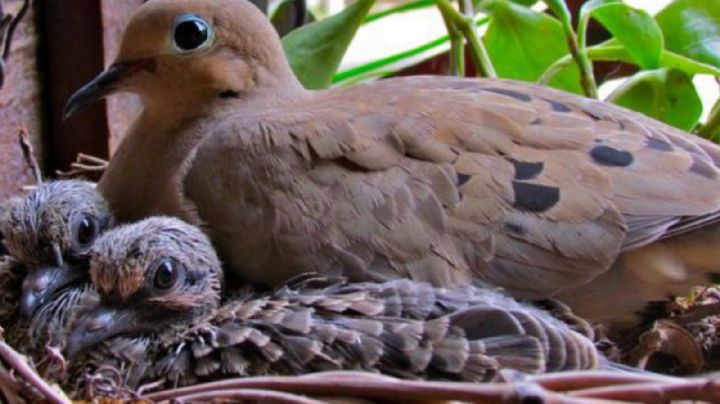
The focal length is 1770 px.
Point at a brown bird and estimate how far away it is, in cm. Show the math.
Position in the image: (300, 322)
Edge pixels: (80, 314), (596, 354)
Apparent span = √((596 − 80)² + (354 − 314)²) = 518 px
Actual span ≈ 10.8 cm
Depth = focal length × actual span ÷ apparent span = 1770 × 10.8 ÷ 518 = 36.9 cm
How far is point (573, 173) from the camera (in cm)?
39.0
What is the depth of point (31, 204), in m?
0.407
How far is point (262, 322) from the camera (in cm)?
36.7
